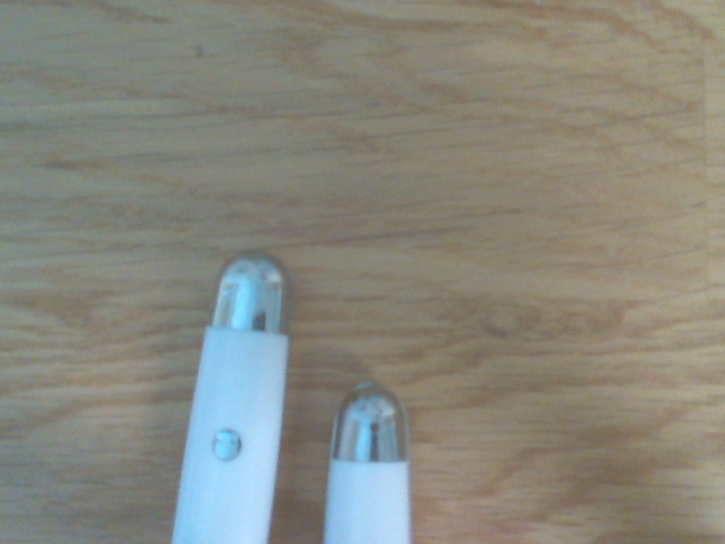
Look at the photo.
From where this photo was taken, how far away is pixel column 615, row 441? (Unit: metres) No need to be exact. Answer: That's 0.15 metres.
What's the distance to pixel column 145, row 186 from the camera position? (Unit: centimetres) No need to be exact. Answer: Roughly 16 centimetres from the viewpoint.
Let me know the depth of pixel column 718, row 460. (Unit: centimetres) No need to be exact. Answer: Maybe 15 centimetres.
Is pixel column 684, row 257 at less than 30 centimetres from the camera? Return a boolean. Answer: True
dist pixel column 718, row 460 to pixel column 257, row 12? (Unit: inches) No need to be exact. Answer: roughly 5 inches
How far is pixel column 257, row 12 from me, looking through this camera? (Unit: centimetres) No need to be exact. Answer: Pixel column 257, row 12 sits about 16 centimetres away.
